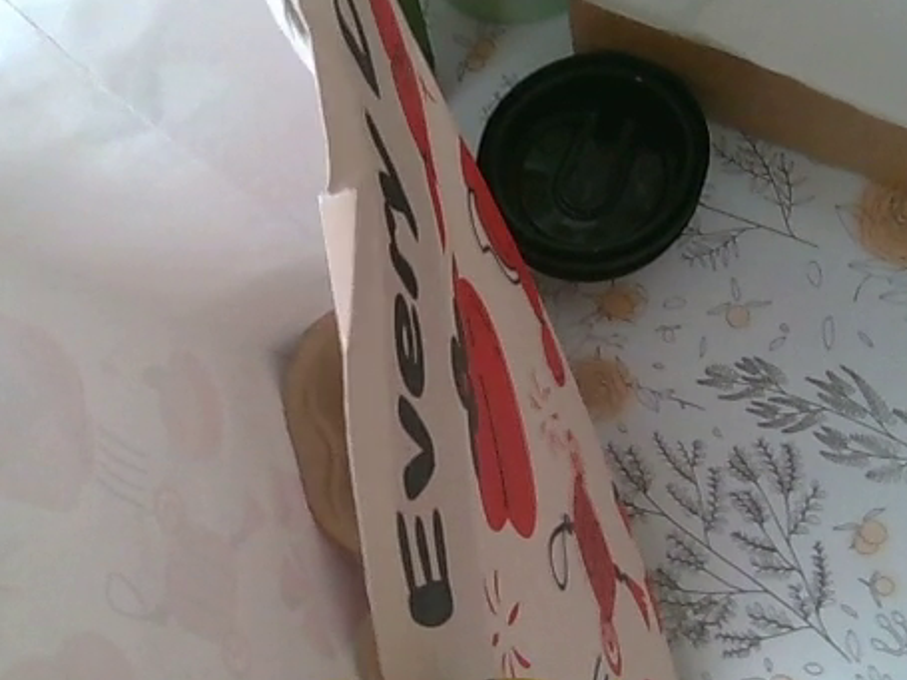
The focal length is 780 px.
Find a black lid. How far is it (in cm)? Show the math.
Position in the image: (595, 148)
Opposite edges: (552, 64), (650, 260)
Size in the image = sqrt((650 - 552)^2 + (260 - 64)^2) = 219 px
True size ≈ 9.2 cm
Distance = focal length * true size / size in the image = 780 * 9.2 / 219 = 32.8 cm
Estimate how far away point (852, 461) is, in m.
0.304
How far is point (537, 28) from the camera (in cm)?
35.5
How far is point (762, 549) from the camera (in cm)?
31.0
